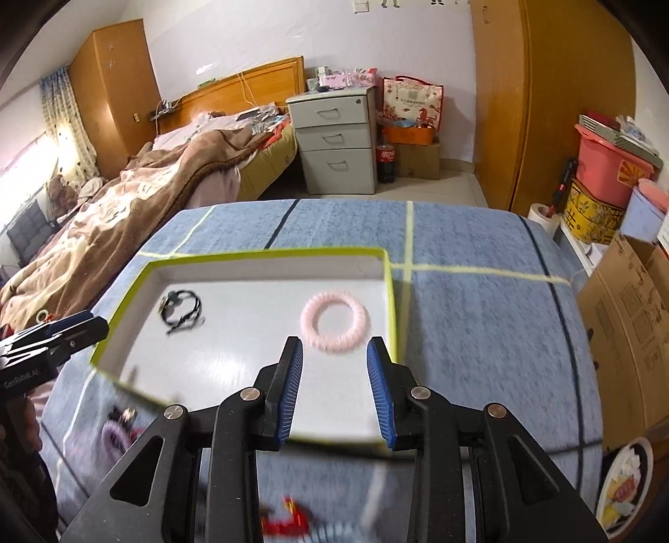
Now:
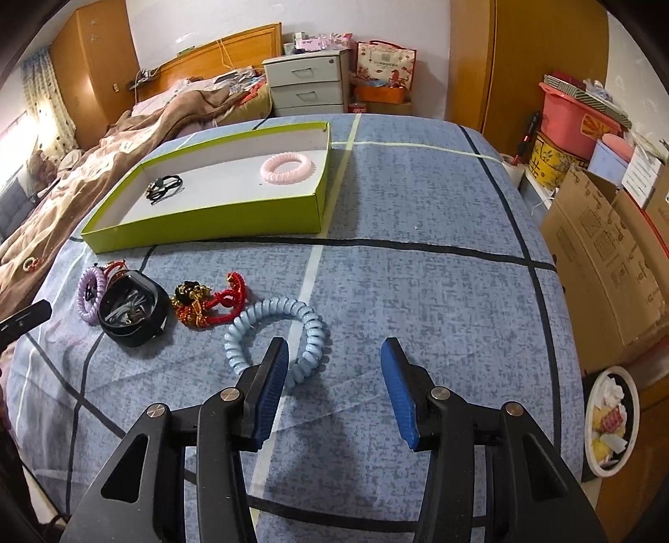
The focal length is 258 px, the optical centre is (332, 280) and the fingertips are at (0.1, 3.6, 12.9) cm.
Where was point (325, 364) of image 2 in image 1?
out of view
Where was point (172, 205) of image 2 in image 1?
[192, 346]
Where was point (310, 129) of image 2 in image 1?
[360, 255]
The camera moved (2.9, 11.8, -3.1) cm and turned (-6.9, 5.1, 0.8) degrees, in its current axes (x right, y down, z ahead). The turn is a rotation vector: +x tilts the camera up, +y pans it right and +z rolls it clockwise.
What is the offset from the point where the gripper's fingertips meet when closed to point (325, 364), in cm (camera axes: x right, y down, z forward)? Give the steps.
In image 1: out of view, so can't triangulate
Estimated depth ≈ 12.5 cm
Right of the camera = (x - centre x) * depth / focal length = (325 - 332) * 12.5 / 258 = -0.3 cm
Down from the camera = (y - centre y) * depth / focal length = (364 - 280) * 12.5 / 258 = 4.1 cm
Offset = (right, down, depth) - fingertips = (-0.3, 4.1, 12.5) - (0.1, 3.6, 12.9) = (-0.4, 0.5, -0.4) cm
Between the fingers? yes
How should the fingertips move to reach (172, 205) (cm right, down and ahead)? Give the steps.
In image 1: (192, 346)
Lens distortion: too large to triangulate
Estimated depth ≈ 22.8 cm
Right of the camera ≈ -17.1 cm
Down from the camera ≈ -8.0 cm
Offset = (right, down, depth) - fingertips = (-17.1, -8.0, 22.8) - (0.1, 3.6, 12.9) = (-17.2, -11.6, 9.9) cm
Between the fingers? no
